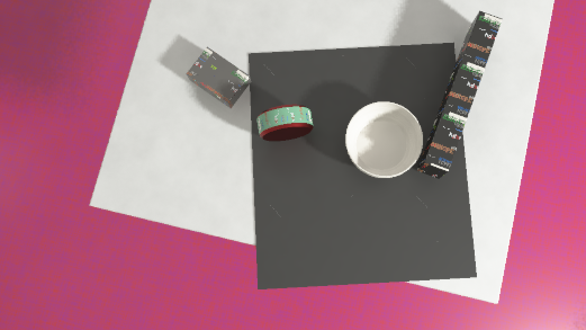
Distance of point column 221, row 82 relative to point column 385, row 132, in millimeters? 276 millimetres
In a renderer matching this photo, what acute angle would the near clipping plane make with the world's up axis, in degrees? 79 deg
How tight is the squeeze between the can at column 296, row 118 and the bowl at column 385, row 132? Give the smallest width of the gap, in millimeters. 52 millimetres
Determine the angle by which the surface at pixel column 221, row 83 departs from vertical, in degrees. 90 deg
